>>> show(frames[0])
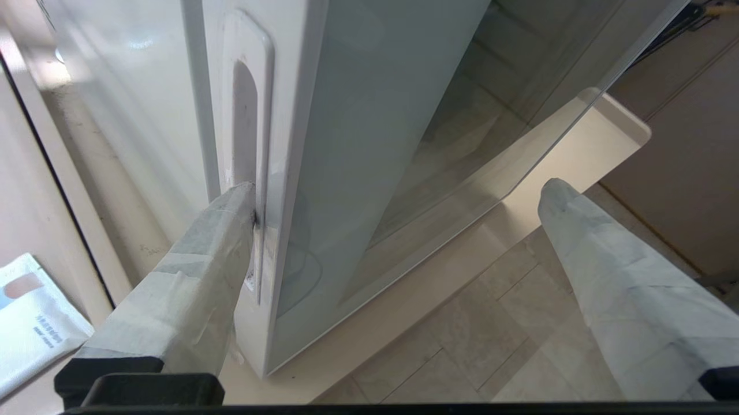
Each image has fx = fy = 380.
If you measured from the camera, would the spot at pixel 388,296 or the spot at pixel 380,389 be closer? the spot at pixel 388,296
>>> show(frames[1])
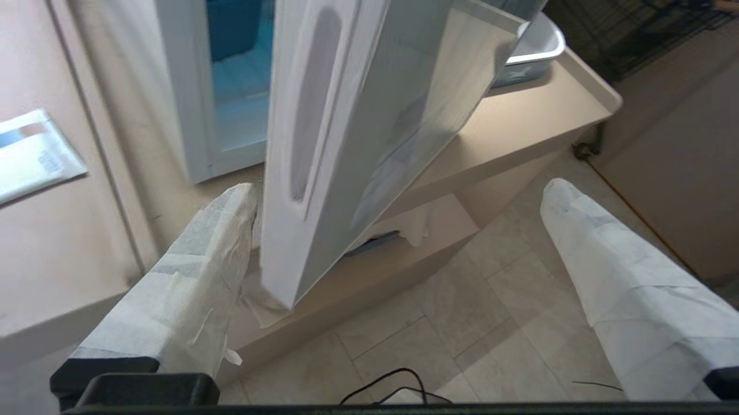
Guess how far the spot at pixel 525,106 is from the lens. 68.8 cm
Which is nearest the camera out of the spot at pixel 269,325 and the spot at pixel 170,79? the spot at pixel 170,79
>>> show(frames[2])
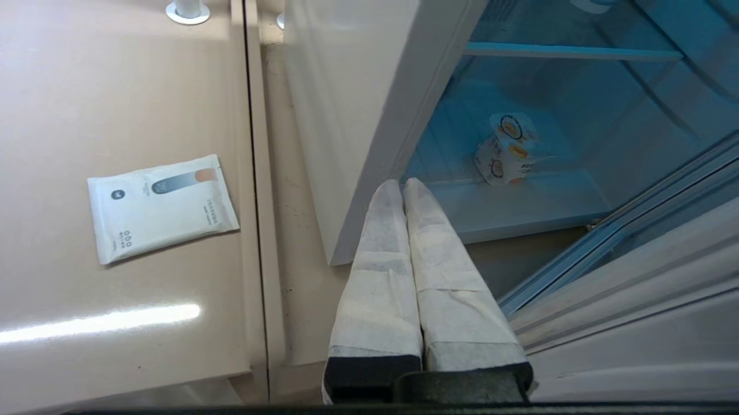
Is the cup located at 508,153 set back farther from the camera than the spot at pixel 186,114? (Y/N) N
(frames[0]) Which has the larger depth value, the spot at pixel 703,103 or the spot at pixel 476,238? the spot at pixel 703,103
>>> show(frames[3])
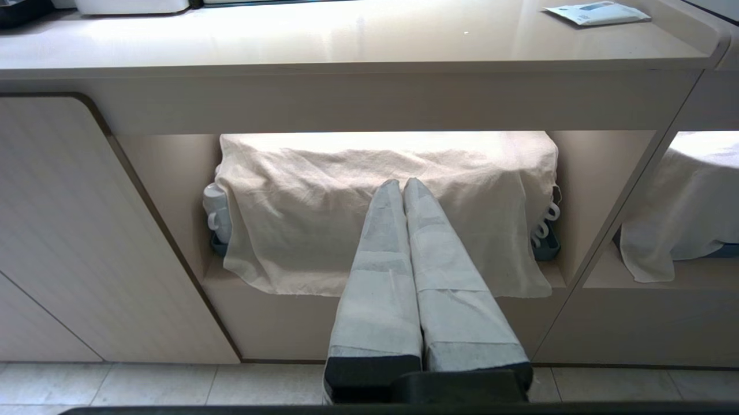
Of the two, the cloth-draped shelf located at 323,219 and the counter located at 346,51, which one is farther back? the cloth-draped shelf
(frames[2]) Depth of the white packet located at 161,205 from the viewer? 38.7 cm
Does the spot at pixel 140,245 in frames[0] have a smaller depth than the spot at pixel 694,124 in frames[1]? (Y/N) Y
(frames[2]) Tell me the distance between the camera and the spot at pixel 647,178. 41.3 cm
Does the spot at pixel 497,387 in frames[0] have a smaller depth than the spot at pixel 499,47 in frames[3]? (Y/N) N
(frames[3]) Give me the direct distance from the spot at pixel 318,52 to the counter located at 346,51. 3.8 cm
